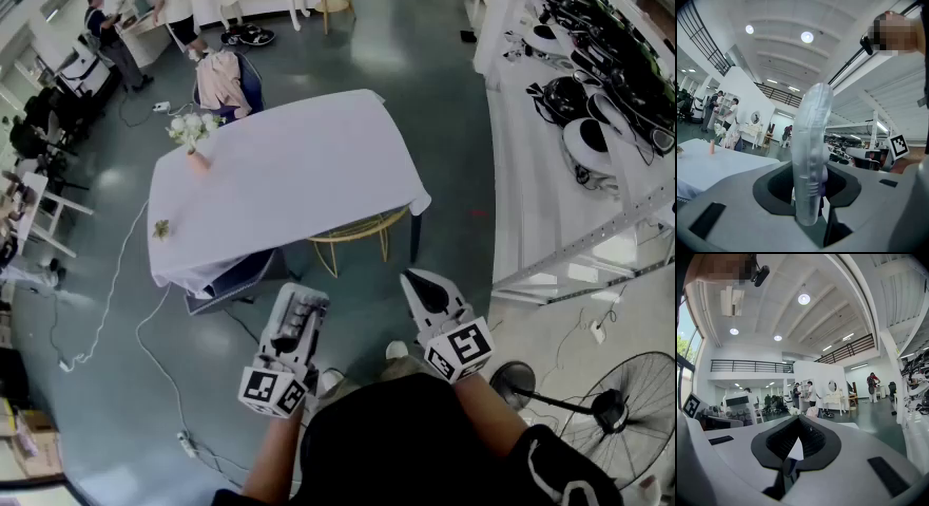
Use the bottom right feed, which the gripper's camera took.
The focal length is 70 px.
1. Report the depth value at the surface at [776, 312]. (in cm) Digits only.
363
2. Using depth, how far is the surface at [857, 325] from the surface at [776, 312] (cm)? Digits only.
649
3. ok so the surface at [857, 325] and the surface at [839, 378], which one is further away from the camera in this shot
surface at [857, 325]
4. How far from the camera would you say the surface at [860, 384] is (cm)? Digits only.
450
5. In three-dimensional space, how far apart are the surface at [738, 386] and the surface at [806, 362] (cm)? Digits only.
544
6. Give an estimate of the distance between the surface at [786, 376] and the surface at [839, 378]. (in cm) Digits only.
366
